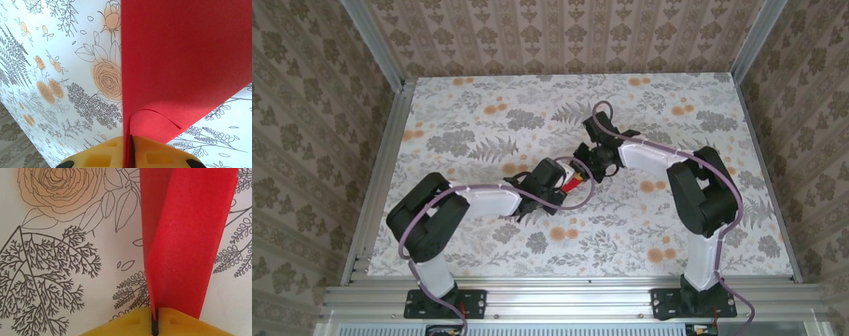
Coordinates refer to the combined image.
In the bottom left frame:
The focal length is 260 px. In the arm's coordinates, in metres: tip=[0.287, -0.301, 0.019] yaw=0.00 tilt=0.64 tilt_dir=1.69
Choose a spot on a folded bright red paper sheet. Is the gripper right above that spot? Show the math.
Folded bright red paper sheet: at (184, 212)
Spot straight below the gripper: (156, 318)
Gap right in the picture: about 0.012 m
Gap up in the picture: about 0.040 m
Picture right, in the arm's axes = (cos(yaw), sin(yaw)) = (cos(0.00), sin(0.00)) = (1.000, 0.000)
Picture up, in the arm's axes = (-sin(yaw), cos(yaw)) = (0.000, 1.000)
Move = gap right * picture right + gap up * picture up = 0.012 * (1.000, 0.000) + 0.040 * (0.000, 1.000) = (0.012, 0.040) m
Target = tip + move = (0.287, -0.301) + (0.012, 0.040) = (0.299, -0.261) m
Length of the move = sqrt(0.012^2 + 0.040^2) = 0.042 m
Lined up (within 0.02 m)? 0.042 >= 0.02, so no
